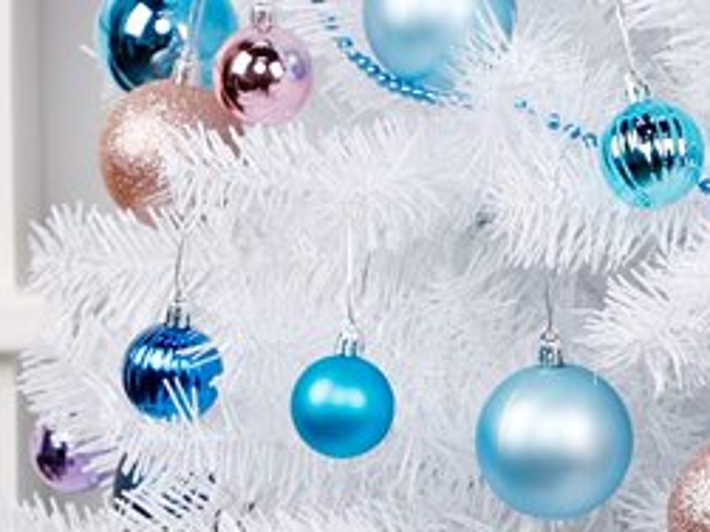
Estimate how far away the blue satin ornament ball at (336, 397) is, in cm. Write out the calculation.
Edge pixels: (346, 348), (346, 460)
Physical size ≈ 4.5 cm
Apparent size = 460 − 348 = 112 px
Focal length ≈ 6730 px
Depth = focal length × physical size ÷ apparent size = 6730 × 4.5 ÷ 112 = 270.4 cm
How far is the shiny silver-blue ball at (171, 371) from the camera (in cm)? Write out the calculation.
Edge pixels: (173, 307), (173, 421)
Physical size ≈ 4.7 cm
Apparent size = 421 − 307 = 114 px
Depth = focal length × physical size ÷ apparent size = 6730 × 4.7 ÷ 114 = 277.5 cm
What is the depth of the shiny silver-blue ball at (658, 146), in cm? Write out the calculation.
Edge pixels: (650, 97), (650, 208)
Physical size ≈ 4.4 cm
Apparent size = 208 − 97 = 111 px
Depth = focal length × physical size ÷ apparent size = 6730 × 4.4 ÷ 111 = 266.8 cm
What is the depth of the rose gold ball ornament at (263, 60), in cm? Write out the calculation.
Edge pixels: (227, 41), (299, 111)
Physical size ≈ 4.2 cm
Apparent size = √((299 − 227)² + (111 − 41)²) = 100 px
Depth = focal length × physical size ÷ apparent size = 6730 × 4.2 ÷ 100 = 282.7 cm
